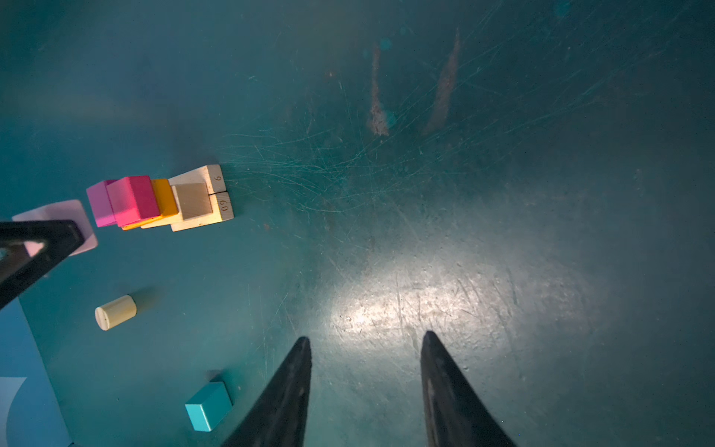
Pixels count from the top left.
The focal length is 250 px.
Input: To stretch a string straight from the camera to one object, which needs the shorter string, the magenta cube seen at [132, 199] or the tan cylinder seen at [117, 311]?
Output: the magenta cube
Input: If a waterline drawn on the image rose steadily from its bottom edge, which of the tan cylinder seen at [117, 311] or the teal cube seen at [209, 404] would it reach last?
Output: the tan cylinder
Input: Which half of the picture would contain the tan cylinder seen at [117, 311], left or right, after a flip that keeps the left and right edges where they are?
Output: left
